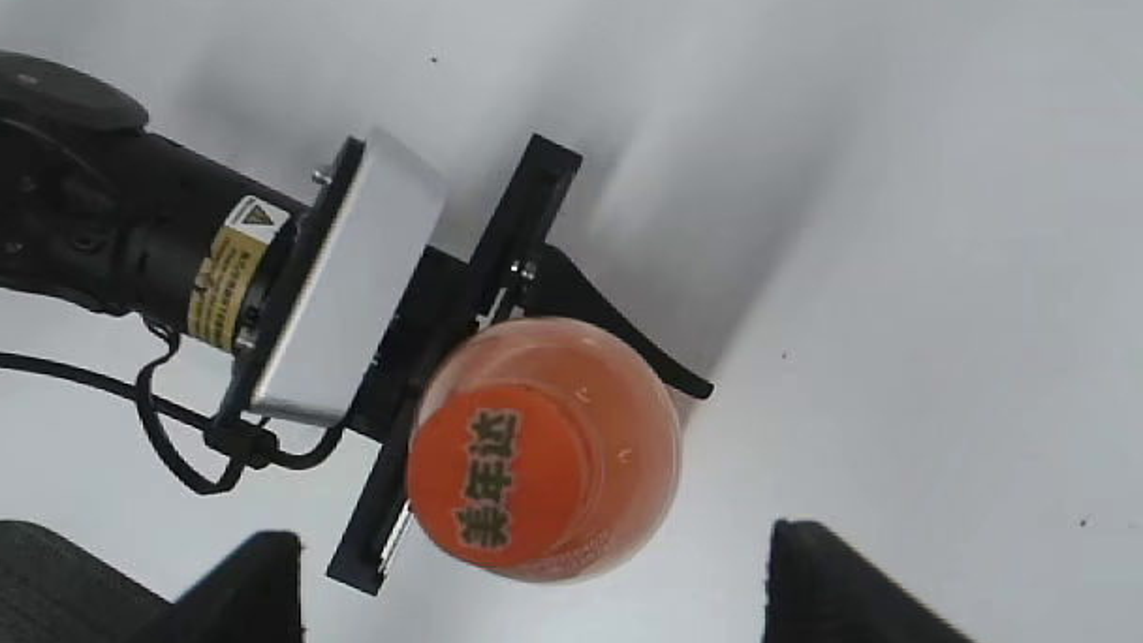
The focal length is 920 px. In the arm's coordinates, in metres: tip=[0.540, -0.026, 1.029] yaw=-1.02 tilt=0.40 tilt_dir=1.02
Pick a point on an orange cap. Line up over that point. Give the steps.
Orange cap: pixel (501, 474)
Where the gripper would land: (567, 549)
Error right in the image ~ -0.011 m
Error up in the image ~ 0.013 m
Image right, in the arm's axes = (cos(yaw), sin(yaw)) = (cos(-1.02), sin(-1.02)) = (0.523, -0.852)
Image up, in the arm's axes = (-sin(yaw), cos(yaw)) = (0.852, 0.523)
Move = error right * image right + error up * image up = -0.011 * (0.523, -0.852) + 0.013 * (0.852, 0.523) = (0.005, 0.016) m
Target = tip + move = (0.540, -0.026) + (0.005, 0.016) = (0.545, -0.010) m
Distance to move = sqrt(0.005**2 + 0.016**2) = 0.017 m
Lined up already (within 0.02 m)? 0.017 < 0.02, so yes
